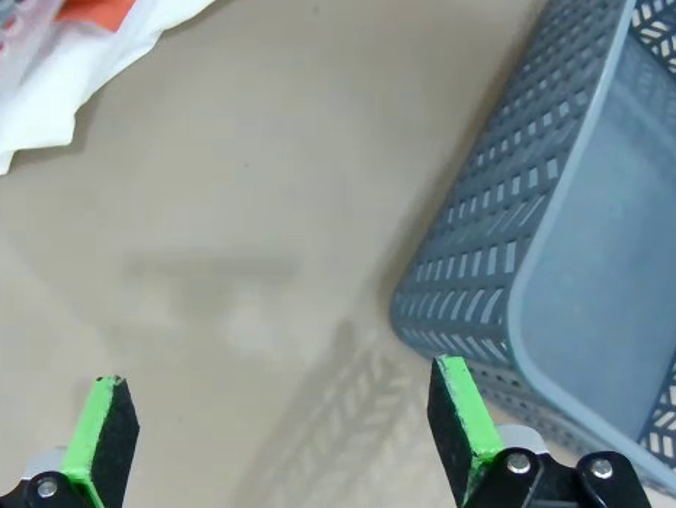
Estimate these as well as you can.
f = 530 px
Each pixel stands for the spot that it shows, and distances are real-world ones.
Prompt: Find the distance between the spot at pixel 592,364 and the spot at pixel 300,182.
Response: Close to 20.1 centimeters.

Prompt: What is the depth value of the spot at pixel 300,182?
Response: Estimated at 25.6 centimeters.

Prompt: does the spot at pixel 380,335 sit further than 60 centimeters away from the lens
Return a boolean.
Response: False

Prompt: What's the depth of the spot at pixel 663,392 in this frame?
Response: 30.1 centimeters from the camera.

